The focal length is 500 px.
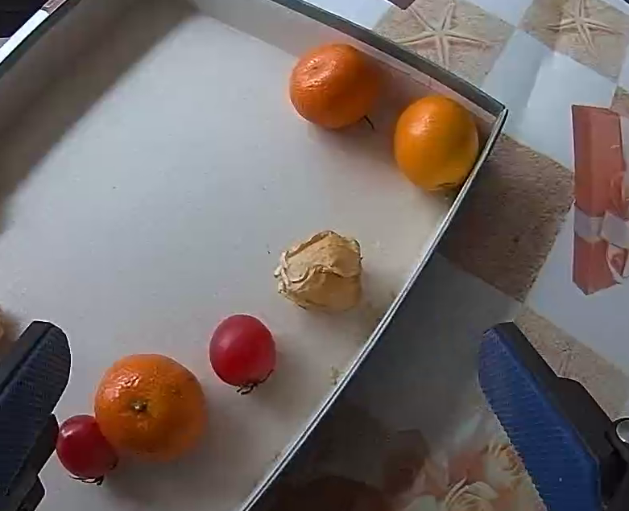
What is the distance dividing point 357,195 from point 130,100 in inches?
4.65

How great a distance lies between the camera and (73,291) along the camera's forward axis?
190mm

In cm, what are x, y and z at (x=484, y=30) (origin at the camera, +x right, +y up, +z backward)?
(9.0, 11.2, -22.7)

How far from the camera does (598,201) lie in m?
0.20

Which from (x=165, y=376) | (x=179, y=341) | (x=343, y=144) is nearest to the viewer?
(x=165, y=376)

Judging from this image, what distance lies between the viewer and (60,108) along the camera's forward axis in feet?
0.72

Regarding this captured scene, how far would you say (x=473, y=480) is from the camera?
165mm

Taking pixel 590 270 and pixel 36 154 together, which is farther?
pixel 36 154

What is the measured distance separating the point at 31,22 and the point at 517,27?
284 mm

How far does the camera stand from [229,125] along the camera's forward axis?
21.3 centimetres

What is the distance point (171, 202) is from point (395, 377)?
0.12m

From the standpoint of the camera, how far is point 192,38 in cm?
23.0

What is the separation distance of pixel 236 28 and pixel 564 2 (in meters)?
0.19

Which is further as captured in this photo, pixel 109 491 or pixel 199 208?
pixel 199 208

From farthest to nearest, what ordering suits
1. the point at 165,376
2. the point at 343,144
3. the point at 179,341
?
the point at 343,144
the point at 179,341
the point at 165,376

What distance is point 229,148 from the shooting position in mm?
210

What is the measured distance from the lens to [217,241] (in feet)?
0.65

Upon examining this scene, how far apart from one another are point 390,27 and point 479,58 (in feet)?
0.16

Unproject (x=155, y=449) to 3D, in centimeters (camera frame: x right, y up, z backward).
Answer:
(-5.0, -6.5, -14.9)

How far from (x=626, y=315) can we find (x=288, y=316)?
0.464 feet

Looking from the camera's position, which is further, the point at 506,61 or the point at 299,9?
the point at 506,61

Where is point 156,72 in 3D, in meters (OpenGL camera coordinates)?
(-0.078, 0.089, -0.224)

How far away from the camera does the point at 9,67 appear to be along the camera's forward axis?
0.20m
